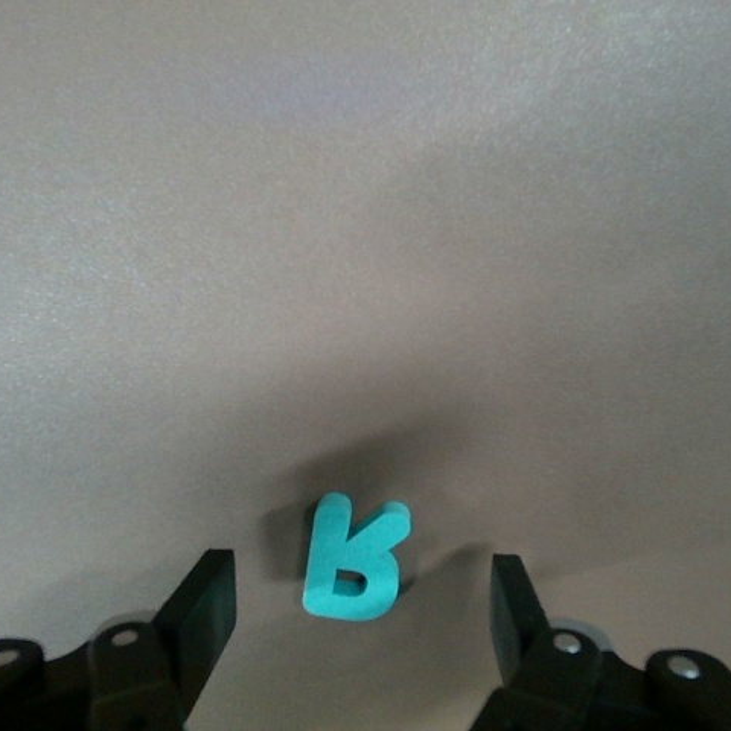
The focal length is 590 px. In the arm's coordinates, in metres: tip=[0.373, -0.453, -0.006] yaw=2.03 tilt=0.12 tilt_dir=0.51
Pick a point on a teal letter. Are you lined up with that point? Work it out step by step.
Teal letter: at (358, 552)
Spot straight below the gripper: (362, 595)
Gap right in the image: about 0.000 m
Gap up in the image: about 0.016 m
Image right, in the arm's axes = (cos(yaw), sin(yaw)) = (cos(2.03), sin(2.03)) = (-0.443, 0.896)
Image up, in the arm's axes = (-sin(yaw), cos(yaw)) = (-0.896, -0.443)
Move = gap right * image right + gap up * image up = 0.000 * (-0.443, 0.896) + 0.016 * (-0.896, -0.443) = (-0.014, -0.007) m
Goal = tip + move = (0.373, -0.453) + (-0.014, -0.007) = (0.359, -0.460) m
Length of the move = sqrt((-0.014)^2 + (-0.007)^2) = 0.016 m
Lined up (within 0.02 m)? 0.016 < 0.02, so yes
